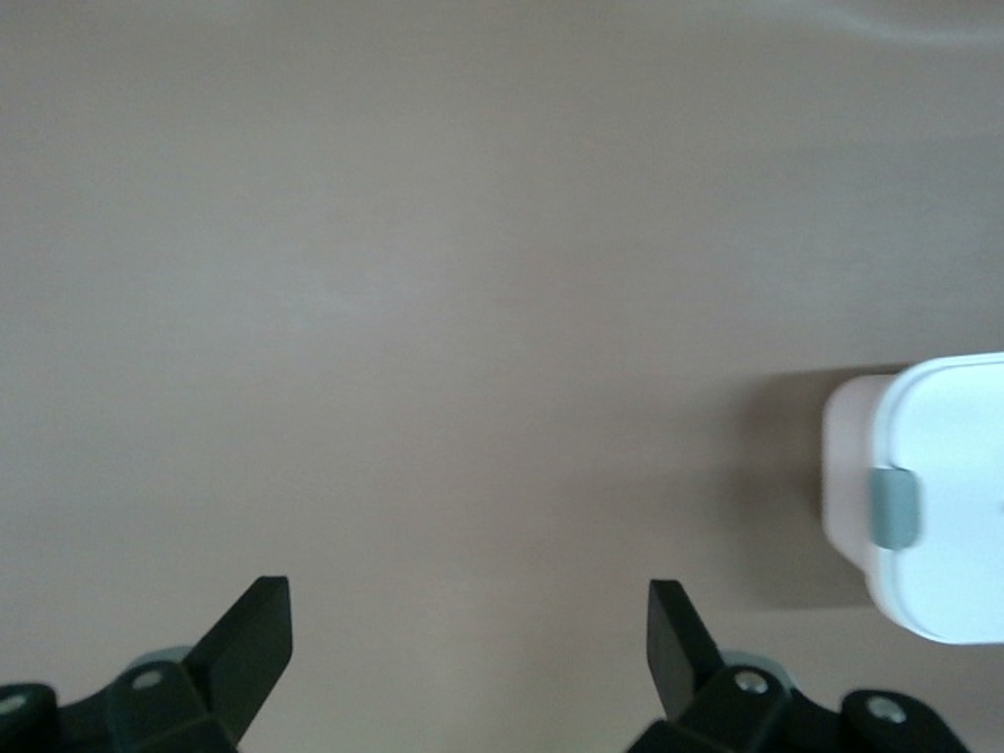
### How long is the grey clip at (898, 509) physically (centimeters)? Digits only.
6.9

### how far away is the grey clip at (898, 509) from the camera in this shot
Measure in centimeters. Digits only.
49.1

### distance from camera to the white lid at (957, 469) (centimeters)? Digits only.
49.0

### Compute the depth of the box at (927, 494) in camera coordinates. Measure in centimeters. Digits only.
49.2

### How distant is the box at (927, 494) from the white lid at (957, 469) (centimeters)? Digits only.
3.1

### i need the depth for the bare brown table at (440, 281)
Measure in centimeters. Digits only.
63.9

